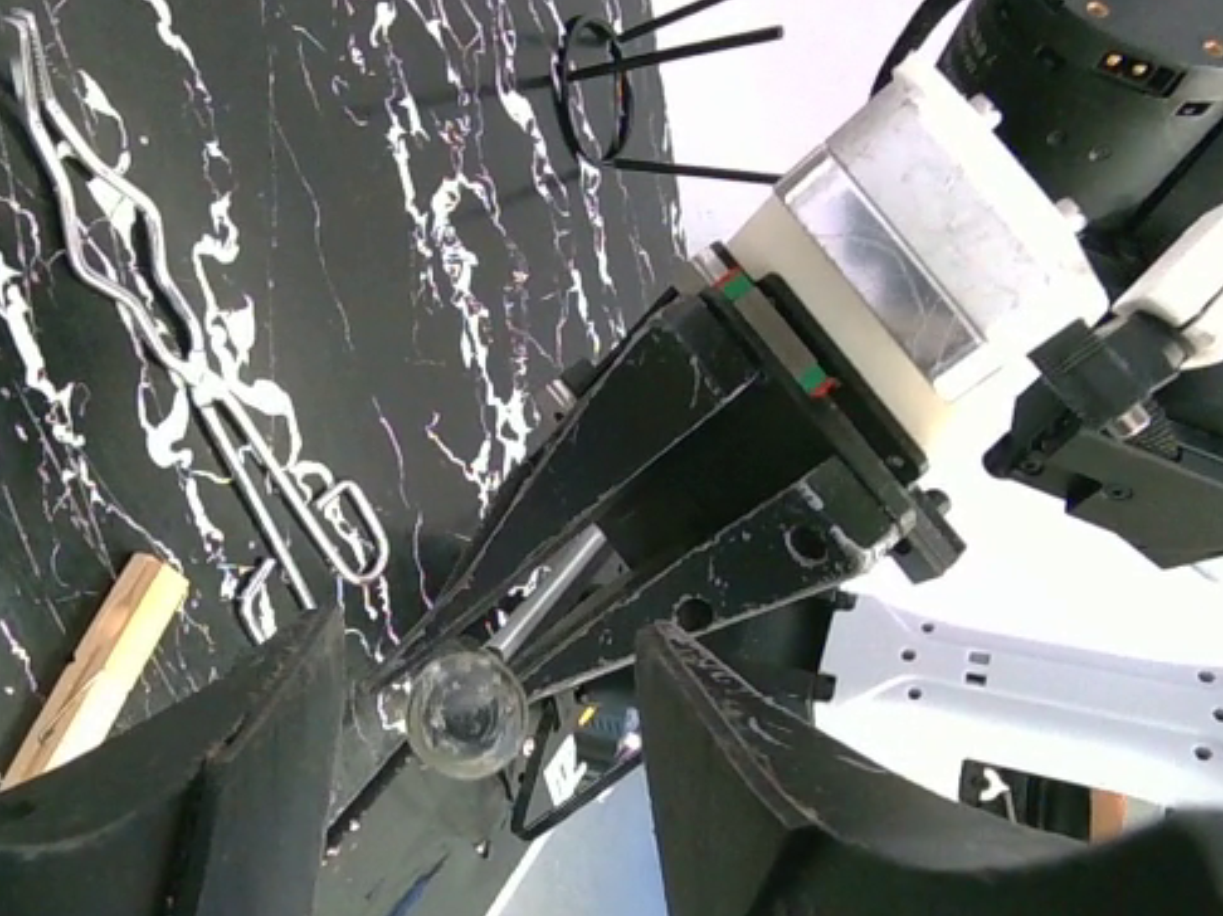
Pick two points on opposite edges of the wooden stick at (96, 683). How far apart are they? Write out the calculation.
Actual size ≈ 2.0 cm
Edge pixels: (68, 667), (125, 700)
Size in the image = sqrt((125 - 68)^2 + (700 - 667)^2) = 66 px
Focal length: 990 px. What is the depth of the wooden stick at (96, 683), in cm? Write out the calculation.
Distance = focal length * actual size / size in the image = 990 * 2.0 / 66 = 30.0 cm
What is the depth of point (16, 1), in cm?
27.0
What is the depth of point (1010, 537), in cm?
68.0
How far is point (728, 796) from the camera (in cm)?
8.9
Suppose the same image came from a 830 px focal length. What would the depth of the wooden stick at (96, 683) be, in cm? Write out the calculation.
Distance = focal length * actual size / size in the image = 830 * 2.0 / 66 = 25.2 cm
